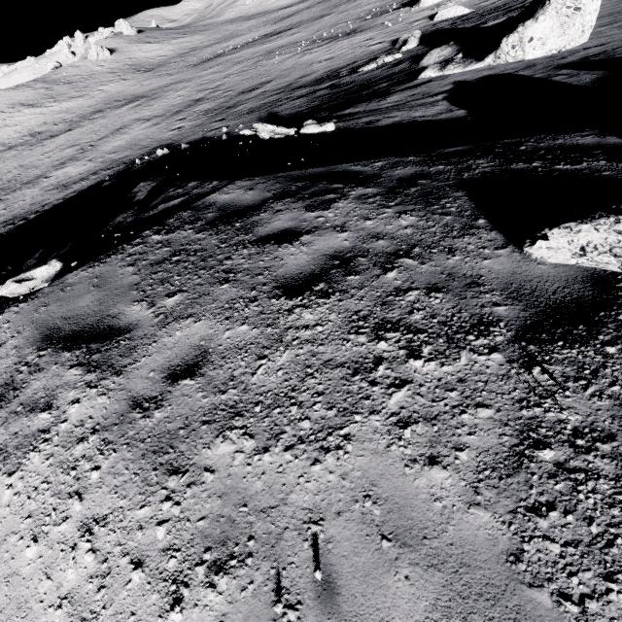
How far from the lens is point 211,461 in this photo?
2137 millimetres

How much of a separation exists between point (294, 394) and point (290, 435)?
314 millimetres

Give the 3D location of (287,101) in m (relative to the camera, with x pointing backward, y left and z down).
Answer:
(-21.62, 1.66, -14.56)

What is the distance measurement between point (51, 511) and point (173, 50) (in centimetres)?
8797

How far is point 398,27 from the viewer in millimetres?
30250

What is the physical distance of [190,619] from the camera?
162 centimetres

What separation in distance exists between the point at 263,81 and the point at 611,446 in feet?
124

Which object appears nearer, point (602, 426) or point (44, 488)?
point (602, 426)

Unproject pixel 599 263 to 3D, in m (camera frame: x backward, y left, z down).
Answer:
(-2.64, -2.44, -0.40)

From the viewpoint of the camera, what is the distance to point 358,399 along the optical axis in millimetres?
2240

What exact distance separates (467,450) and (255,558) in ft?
4.53

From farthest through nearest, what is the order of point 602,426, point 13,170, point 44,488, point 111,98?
point 111,98
point 13,170
point 44,488
point 602,426

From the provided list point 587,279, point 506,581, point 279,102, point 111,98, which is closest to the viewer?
point 506,581

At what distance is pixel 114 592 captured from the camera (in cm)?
180

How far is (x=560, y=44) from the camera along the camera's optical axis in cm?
1194

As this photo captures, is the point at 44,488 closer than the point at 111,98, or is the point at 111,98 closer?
the point at 44,488

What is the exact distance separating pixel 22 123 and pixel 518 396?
67.5 m

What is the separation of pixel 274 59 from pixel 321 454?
46.0 meters

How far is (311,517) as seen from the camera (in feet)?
5.94

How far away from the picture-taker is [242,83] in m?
32.6

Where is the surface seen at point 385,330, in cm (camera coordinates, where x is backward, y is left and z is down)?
(-260, -62, 17)

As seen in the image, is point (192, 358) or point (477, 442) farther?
point (192, 358)

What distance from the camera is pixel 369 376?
2.35m
